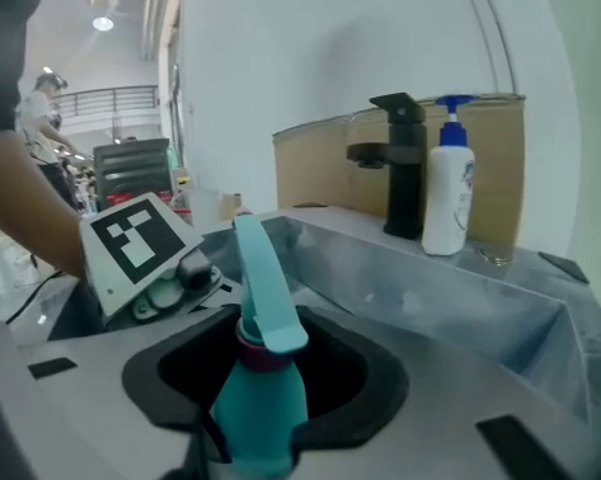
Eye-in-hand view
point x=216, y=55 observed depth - 68.2 cm
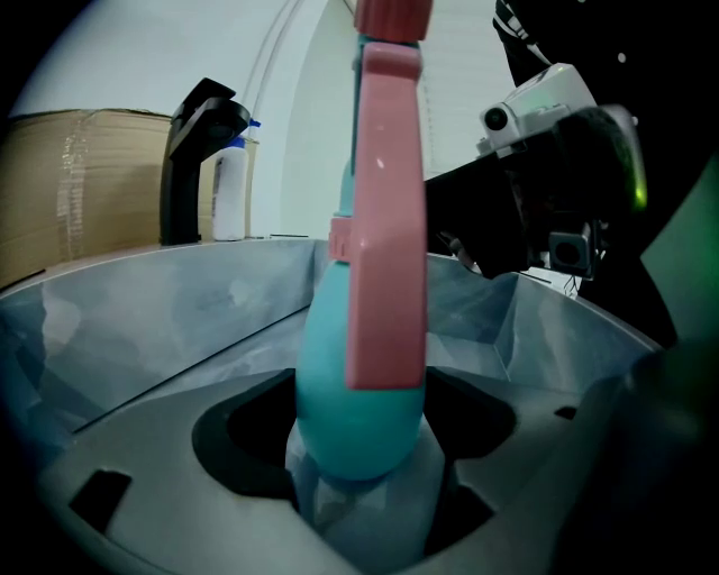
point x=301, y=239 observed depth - 26.7 cm
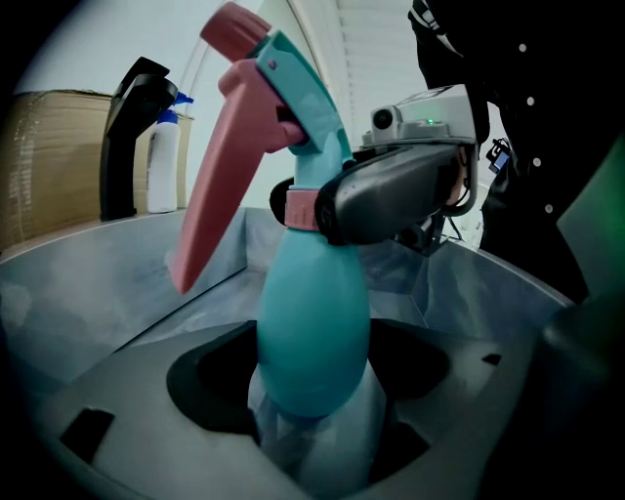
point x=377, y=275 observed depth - 25.4 cm
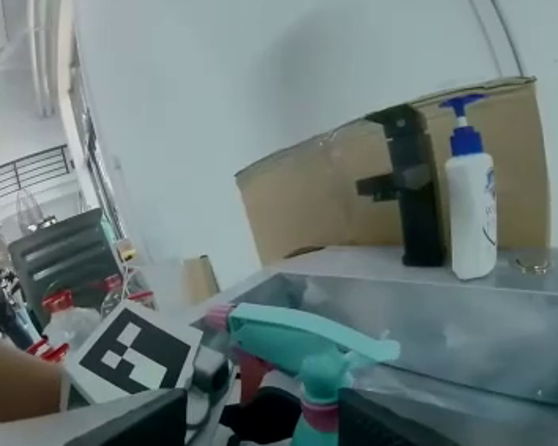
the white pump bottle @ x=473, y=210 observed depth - 18.6 cm
